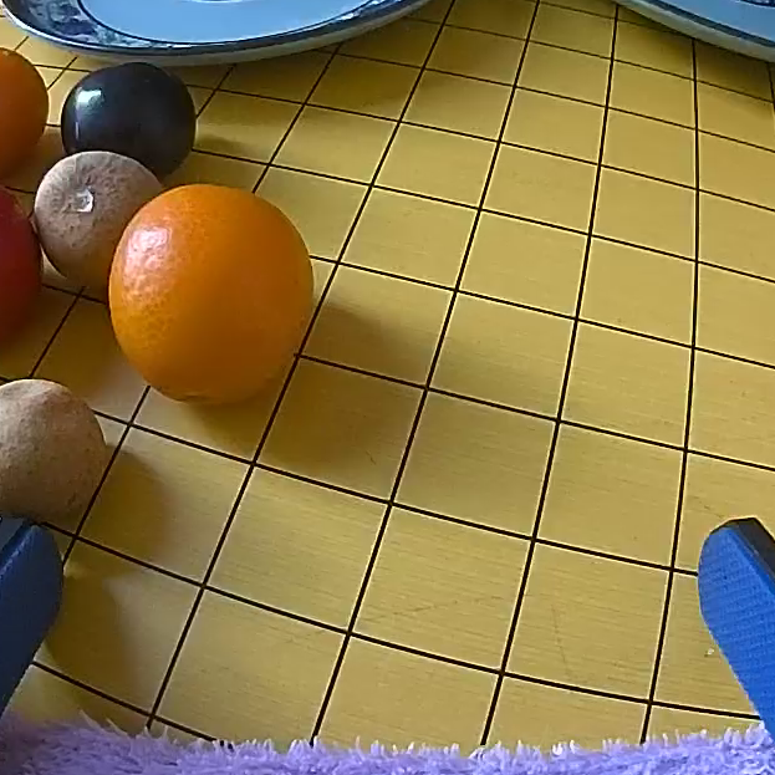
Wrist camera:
**Question:** To slide the orange at (210,270) away from the centre of the photo, which side of it should you push on, left or right?
**Answer:** Right.

**Question:** Moving the orange at (210,270) away from the photo's centre by pulling: which side is the puller on, left or right?
**Answer:** Left.

